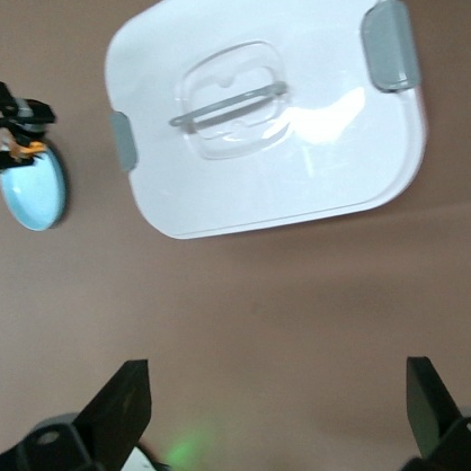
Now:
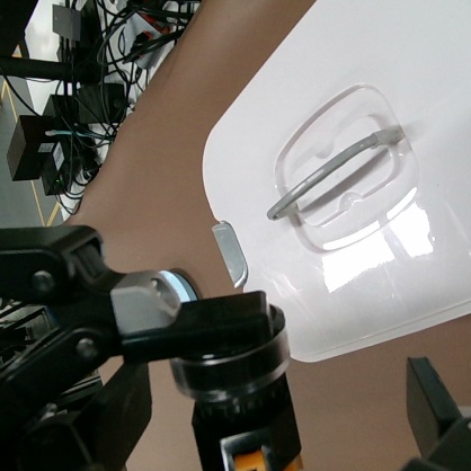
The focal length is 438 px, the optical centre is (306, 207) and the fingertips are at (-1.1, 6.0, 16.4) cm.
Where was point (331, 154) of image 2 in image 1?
[231, 89]
